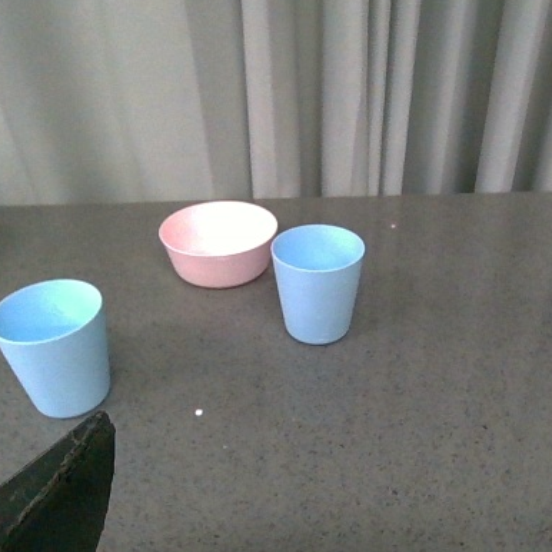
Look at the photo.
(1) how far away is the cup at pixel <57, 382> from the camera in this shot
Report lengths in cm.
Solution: Depth: 39.8 centimetres.
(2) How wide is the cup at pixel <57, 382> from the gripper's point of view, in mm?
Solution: Approximately 71 millimetres.
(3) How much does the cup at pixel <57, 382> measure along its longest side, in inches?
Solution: It's 4.0 inches long.
